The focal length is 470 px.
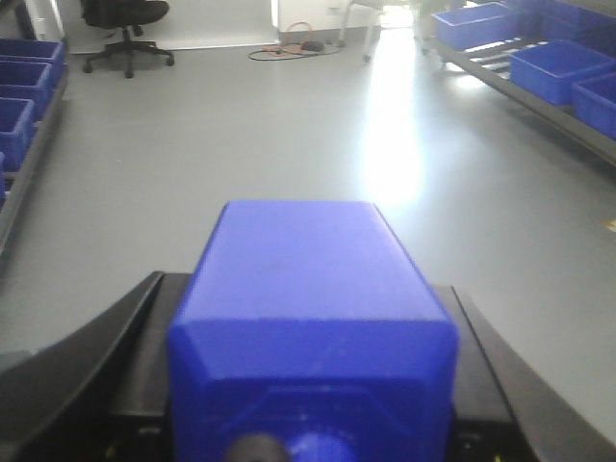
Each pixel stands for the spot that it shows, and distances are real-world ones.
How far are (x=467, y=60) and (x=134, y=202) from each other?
208.6cm

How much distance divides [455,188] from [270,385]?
2.113 m

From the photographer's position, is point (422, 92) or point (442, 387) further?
point (422, 92)

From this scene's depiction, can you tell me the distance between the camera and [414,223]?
6.078 feet

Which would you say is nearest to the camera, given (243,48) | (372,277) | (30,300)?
(372,277)

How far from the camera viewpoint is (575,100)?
2053mm

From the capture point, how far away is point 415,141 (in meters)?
2.441

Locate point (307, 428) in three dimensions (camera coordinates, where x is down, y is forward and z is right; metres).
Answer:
(0.032, 0.069, 0.001)

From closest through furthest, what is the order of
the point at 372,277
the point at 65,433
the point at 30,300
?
the point at 65,433
the point at 372,277
the point at 30,300

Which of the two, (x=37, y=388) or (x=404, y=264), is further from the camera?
(x=404, y=264)

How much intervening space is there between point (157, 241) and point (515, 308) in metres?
1.257

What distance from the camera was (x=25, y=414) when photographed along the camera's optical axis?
0.062 meters

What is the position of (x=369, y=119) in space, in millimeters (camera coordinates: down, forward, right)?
(-511, 2672, 401)

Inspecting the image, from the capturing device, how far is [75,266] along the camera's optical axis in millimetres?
1666

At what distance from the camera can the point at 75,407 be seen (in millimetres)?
66

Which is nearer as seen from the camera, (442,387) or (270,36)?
(442,387)

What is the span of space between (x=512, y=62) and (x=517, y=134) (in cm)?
36.7

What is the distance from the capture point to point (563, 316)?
1.450 metres

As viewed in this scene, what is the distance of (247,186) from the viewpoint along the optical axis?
6.906 feet

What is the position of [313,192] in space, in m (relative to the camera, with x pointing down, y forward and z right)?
(-0.075, 2.052, 0.066)

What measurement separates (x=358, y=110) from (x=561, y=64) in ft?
3.478

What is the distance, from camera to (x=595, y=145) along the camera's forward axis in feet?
6.511
